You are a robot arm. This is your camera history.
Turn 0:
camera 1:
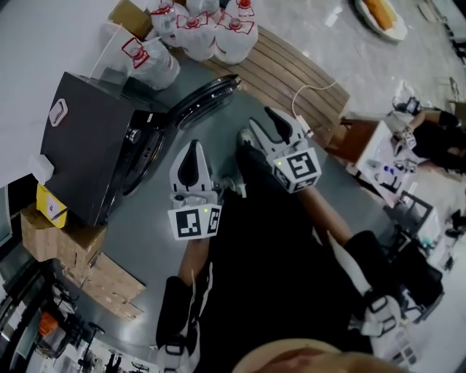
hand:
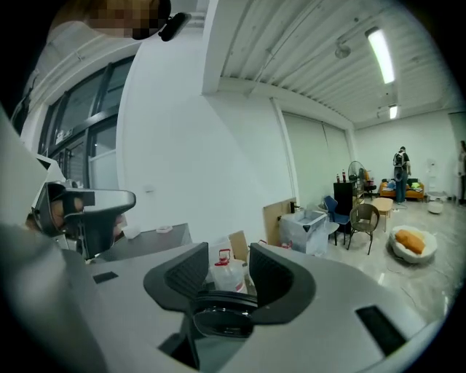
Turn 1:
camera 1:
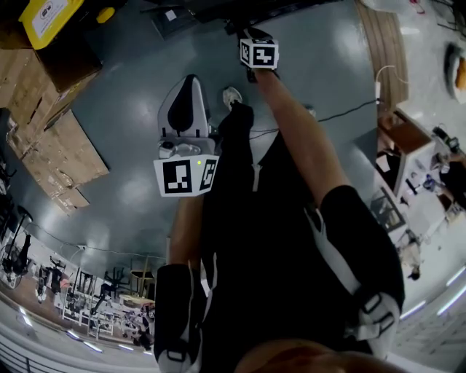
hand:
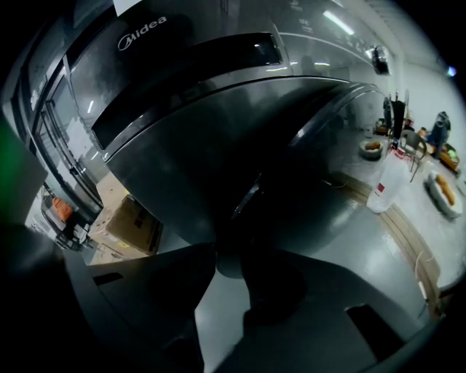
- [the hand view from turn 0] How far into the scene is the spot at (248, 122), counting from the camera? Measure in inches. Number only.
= 53.3
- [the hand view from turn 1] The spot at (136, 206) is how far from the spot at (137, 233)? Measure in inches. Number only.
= 8.3
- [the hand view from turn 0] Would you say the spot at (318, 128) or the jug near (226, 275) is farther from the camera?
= spot at (318, 128)
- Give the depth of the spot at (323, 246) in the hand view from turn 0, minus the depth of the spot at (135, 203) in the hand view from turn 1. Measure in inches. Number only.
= 14.8
